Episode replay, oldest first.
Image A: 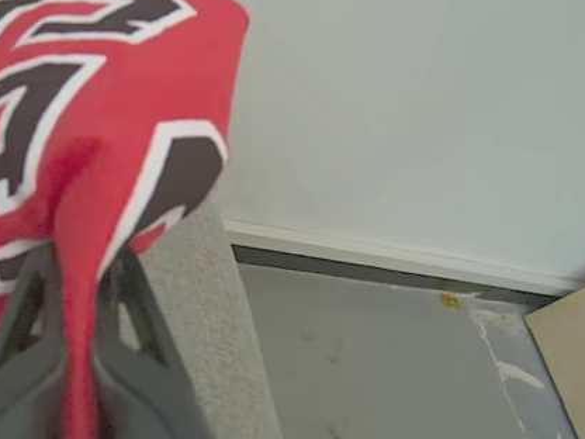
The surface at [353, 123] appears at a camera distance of 57.8 cm.
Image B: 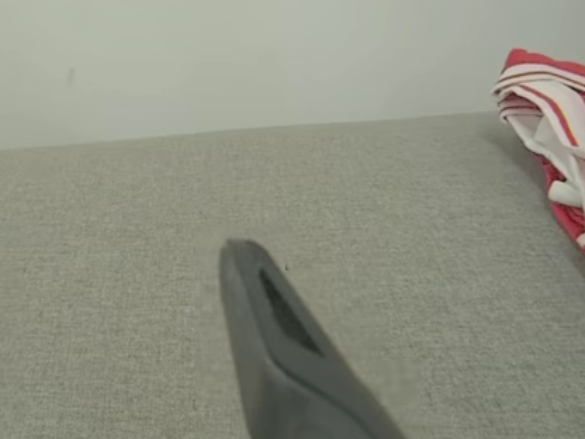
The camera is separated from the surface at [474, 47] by 66.5 cm.
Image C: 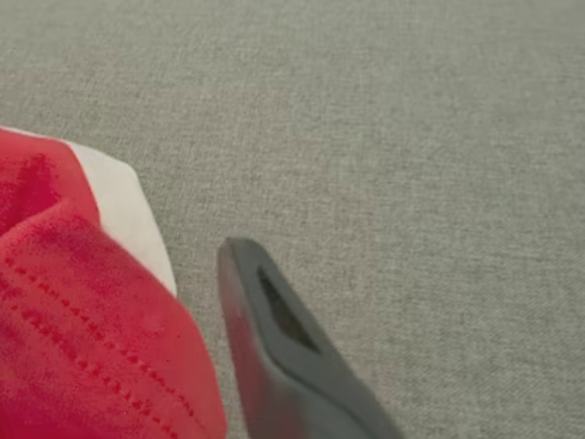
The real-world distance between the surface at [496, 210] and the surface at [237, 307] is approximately 14.7 cm.
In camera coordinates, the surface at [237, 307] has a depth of 10.1 cm.
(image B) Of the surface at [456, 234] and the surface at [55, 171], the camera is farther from the surface at [55, 171].
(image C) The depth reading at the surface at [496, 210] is 23.1 cm.
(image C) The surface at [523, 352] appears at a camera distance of 19.4 cm.
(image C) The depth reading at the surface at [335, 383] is 8.5 cm.
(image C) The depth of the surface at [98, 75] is 28.5 cm.
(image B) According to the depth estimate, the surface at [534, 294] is 31.0 cm from the camera.
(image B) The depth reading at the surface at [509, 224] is 35.7 cm.
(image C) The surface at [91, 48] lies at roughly 30.4 cm from the camera.
